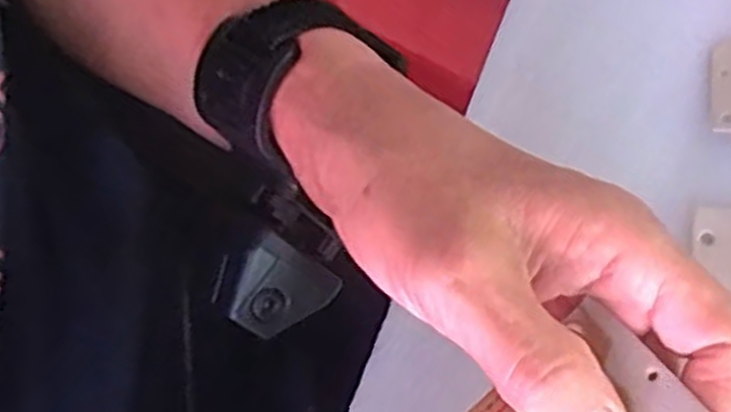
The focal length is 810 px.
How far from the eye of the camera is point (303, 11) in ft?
0.85

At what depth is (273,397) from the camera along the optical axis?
422 millimetres

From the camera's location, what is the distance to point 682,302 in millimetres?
189

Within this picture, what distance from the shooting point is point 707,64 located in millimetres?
313

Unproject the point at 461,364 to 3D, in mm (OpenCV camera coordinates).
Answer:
(33, 55, 282)

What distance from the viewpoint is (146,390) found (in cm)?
34.6

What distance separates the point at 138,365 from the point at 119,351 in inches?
0.40

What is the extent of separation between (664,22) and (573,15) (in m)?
0.04

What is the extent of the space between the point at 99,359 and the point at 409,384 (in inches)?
4.69

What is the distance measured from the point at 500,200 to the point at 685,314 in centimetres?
5.4

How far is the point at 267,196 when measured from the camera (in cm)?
26.7

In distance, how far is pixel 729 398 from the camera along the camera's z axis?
7.17 inches

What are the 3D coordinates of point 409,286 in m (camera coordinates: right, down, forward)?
(0.011, 0.019, 0.196)

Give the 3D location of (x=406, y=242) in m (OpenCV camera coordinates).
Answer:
(0.010, 0.009, 0.195)

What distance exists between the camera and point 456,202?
0.652ft

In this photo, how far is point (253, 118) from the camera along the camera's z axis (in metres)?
0.25
